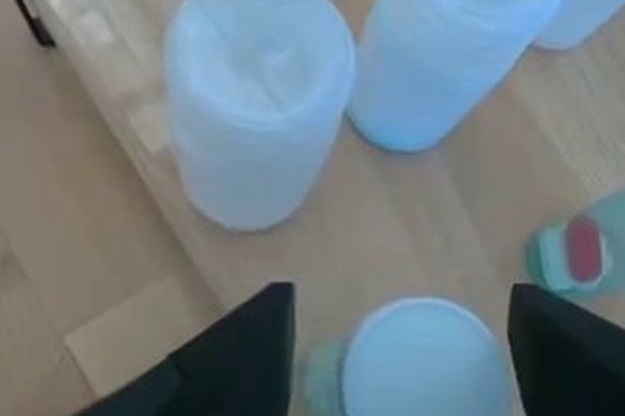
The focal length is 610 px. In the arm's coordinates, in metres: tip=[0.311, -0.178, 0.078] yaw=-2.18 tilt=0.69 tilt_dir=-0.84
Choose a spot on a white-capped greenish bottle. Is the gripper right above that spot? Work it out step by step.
White-capped greenish bottle: at (405, 390)
Going straight down, the gripper lands at: (400, 322)
Gap right in the image ≈ -0.004 m
Gap up in the image ≈ -0.013 m
Image right, in the arm's axes = (cos(yaw), sin(yaw)) = (cos(-2.18), sin(-2.18)) = (-0.572, -0.820)
Image up, in the arm's axes = (-sin(yaw), cos(yaw)) = (0.820, -0.572)
Move = gap right × image right + gap up × image up = -0.004 × (-0.572, -0.820) + (-0.013) × (0.820, -0.572) = (-0.008, 0.011) m
Goal = tip + move = (0.311, -0.178) + (-0.008, 0.011) = (0.303, -0.167) m
Distance to move = √((-0.008)² + 0.011²) = 0.014 m
Lined up (within 0.02 m)? 0.014 < 0.02, so yes
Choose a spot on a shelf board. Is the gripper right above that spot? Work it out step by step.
Shelf board: at (474, 213)
Going straight down, the gripper lands at: (400, 322)
Gap right in the image ≈ 0.034 m
Gap up in the image ≈ 0.036 m
Image right, in the arm's axes = (cos(yaw), sin(yaw)) = (cos(-2.18), sin(-2.18)) = (-0.572, -0.820)
Image up, in the arm's axes = (-sin(yaw), cos(yaw)) = (0.820, -0.572)
Move = gap right × image right + gap up × image up = 0.034 × (-0.572, -0.820) + 0.036 × (0.820, -0.572) = (0.010, -0.048) m
Goal = tip + move = (0.311, -0.178) + (0.010, -0.048) = (0.321, -0.226) m
Distance to move = √(0.010² + (-0.048)²) = 0.049 m
Lined up (within 0.02 m)? 0.049 ≥ 0.02, so no
